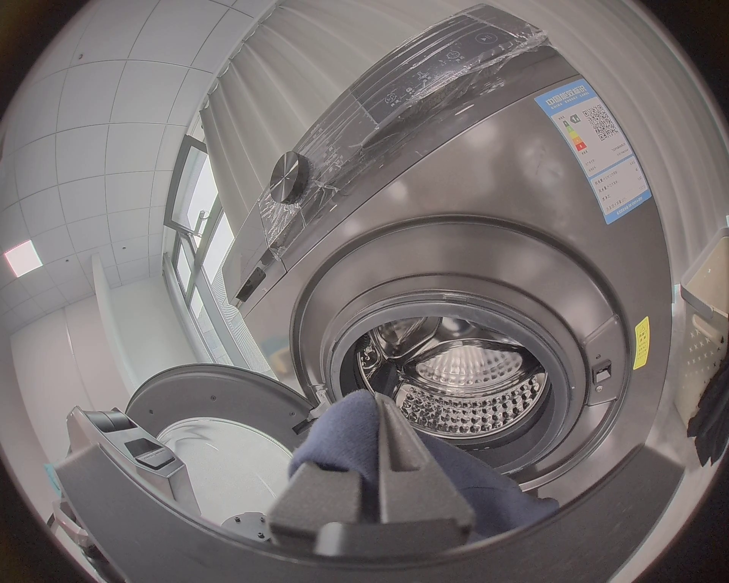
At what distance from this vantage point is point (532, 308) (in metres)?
0.135

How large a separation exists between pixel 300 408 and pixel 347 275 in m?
0.236

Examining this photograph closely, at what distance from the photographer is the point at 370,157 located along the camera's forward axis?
0.489 feet

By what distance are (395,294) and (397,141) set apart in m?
0.138

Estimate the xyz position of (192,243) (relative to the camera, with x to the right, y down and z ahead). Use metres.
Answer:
(-2.311, -0.637, 2.064)

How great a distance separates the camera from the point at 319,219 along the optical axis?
195mm

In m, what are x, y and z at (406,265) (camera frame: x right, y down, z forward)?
(0.038, -0.023, 0.179)

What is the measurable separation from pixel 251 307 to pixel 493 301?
35.8 centimetres

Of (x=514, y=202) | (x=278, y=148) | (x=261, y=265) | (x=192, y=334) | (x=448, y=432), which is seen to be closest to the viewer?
(x=514, y=202)

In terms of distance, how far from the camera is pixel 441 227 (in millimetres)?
150

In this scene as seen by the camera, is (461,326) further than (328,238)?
Yes

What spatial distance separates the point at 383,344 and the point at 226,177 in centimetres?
142.1

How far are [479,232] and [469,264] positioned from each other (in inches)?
1.10

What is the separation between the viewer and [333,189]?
0.175 meters

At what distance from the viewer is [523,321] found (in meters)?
0.138

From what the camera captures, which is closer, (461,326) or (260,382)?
(260,382)

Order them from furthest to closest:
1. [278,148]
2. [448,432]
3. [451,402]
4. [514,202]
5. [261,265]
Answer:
[278,148] > [451,402] > [448,432] > [261,265] > [514,202]

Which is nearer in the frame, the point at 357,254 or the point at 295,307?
the point at 357,254

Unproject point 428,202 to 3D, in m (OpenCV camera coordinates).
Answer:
(0.050, -0.070, 0.146)

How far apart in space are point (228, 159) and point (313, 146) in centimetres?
137.2

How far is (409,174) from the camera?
0.143 meters

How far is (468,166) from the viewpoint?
0.122 metres

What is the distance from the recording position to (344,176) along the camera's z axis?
0.164 metres
